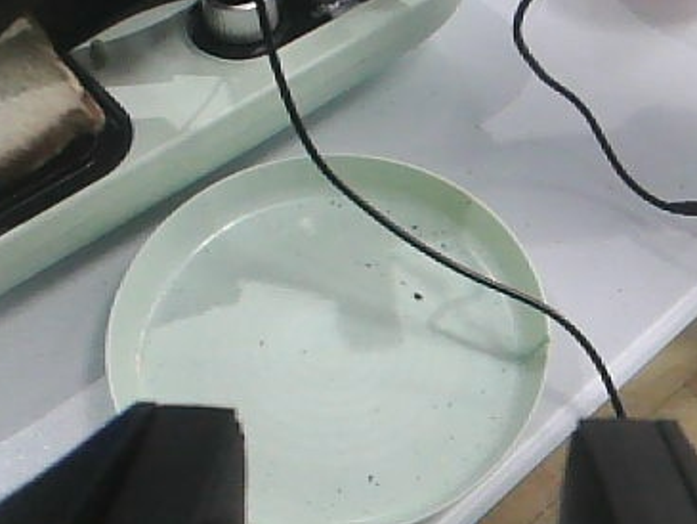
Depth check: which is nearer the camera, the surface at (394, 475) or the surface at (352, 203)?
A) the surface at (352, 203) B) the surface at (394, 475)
B
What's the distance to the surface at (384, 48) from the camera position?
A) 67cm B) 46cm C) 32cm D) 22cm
B
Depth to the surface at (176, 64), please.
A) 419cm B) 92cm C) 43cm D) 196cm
C
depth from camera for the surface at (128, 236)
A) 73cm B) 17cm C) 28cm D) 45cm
D
